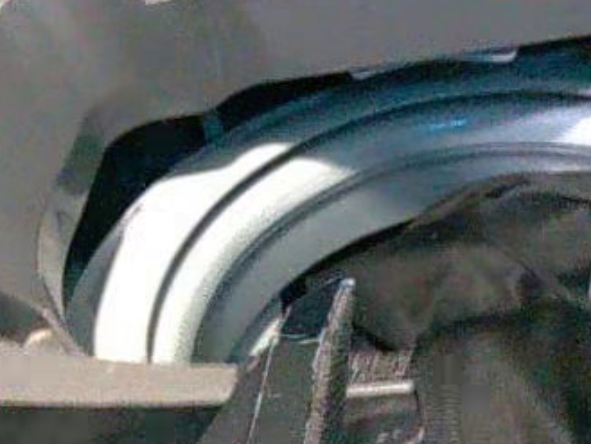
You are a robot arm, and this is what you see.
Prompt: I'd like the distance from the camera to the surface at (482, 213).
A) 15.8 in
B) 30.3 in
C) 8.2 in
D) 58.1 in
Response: A

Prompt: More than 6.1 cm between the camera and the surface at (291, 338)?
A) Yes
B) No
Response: A

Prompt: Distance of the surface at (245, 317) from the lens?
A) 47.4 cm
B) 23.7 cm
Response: A

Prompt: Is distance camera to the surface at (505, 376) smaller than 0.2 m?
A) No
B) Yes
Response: B

